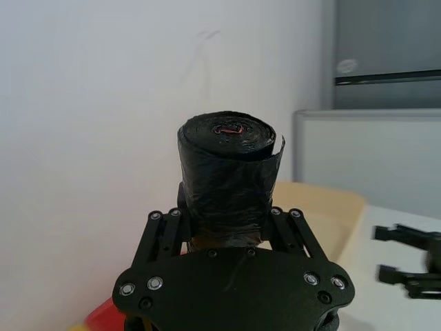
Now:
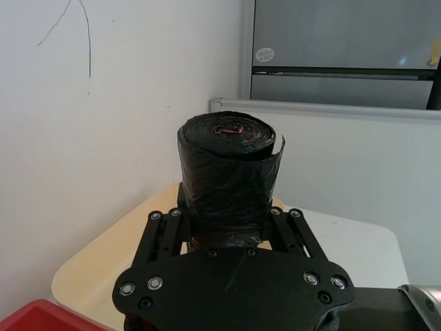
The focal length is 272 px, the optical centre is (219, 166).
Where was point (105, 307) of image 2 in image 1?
hidden
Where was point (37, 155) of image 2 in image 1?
hidden
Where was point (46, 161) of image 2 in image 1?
hidden
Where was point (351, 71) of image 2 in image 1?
out of view
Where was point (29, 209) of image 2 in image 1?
hidden
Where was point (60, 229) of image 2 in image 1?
hidden
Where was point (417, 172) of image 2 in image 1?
out of view
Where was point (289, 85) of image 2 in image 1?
[374, 92]
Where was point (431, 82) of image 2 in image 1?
out of view
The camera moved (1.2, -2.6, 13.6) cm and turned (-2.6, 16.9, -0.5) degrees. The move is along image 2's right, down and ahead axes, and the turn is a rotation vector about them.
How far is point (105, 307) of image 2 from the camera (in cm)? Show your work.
Match in image 1: hidden, so can't triangulate
Estimated depth ≈ 40.6 cm
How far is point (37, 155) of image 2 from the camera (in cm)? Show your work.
Match in image 1: hidden, so can't triangulate
Estimated depth ≈ 35.6 cm
